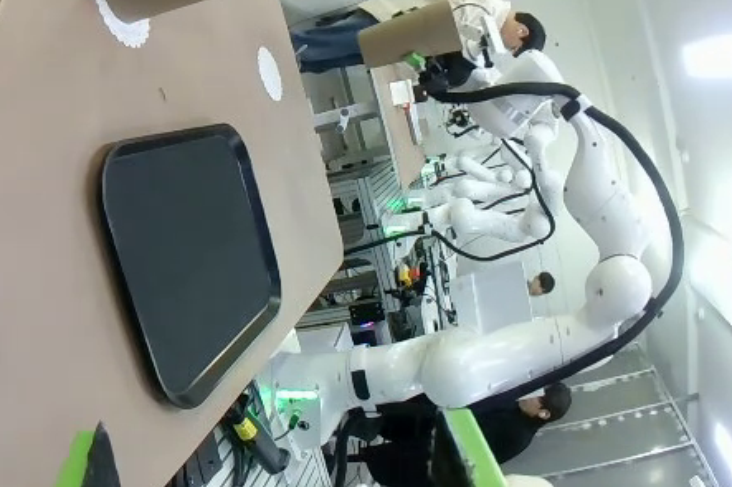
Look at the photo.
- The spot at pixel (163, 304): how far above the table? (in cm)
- Its height is 0.0 cm.
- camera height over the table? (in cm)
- It's 31.6 cm up.
